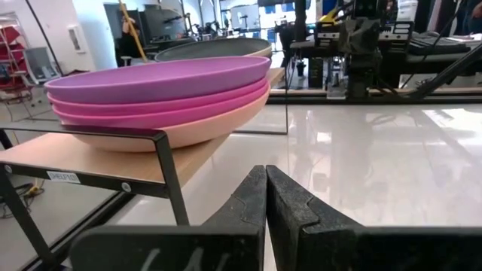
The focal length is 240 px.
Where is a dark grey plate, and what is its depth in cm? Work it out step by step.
Position in the image: (242, 46)
Edge pixels: (161, 51), (271, 46)
Size in pixels = √((271 − 161)² + (51 − 46)²) = 110 px
Real size ≈ 19.4 cm
Distance = focal length × real size ÷ size in pixels = 240 × 19.4 ÷ 110 = 42.3 cm
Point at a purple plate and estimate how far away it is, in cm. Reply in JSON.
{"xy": [164, 81], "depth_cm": 14.8}
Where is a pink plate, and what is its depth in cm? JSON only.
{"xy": [86, 109], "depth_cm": 15.7}
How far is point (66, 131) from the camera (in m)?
0.160
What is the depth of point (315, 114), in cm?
65.5
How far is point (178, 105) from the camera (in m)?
0.156
